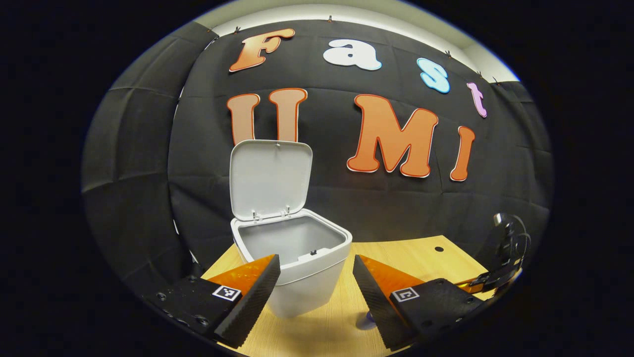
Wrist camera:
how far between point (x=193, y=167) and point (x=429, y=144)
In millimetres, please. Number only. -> 970
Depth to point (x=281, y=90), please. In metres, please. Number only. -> 0.43
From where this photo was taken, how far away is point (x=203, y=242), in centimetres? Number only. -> 63
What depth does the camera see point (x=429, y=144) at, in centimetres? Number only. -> 50
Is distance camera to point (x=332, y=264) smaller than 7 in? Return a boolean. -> False
